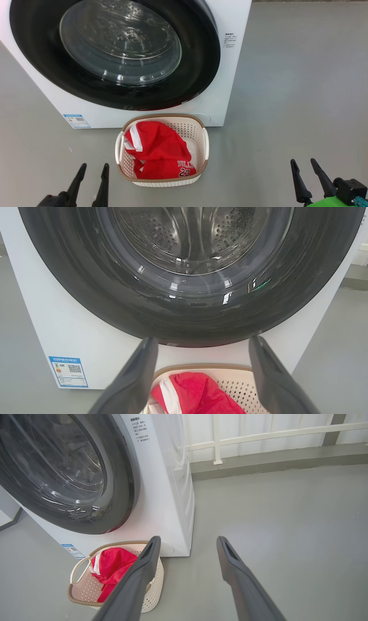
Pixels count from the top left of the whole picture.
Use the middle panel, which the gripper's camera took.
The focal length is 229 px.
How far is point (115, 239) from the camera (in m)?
0.396
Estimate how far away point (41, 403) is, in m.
0.582
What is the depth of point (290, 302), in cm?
42.0
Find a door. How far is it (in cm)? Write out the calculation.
Pixel: (325, 235)
Edge pixels: (33, 244), (351, 244)
Span in pixels = 351 − 33 = 318 px
Actual span ≈ 49.4 cm
Depth = focal length × actual span / span in pixels = 229 × 49.4 / 318 = 35.6 cm
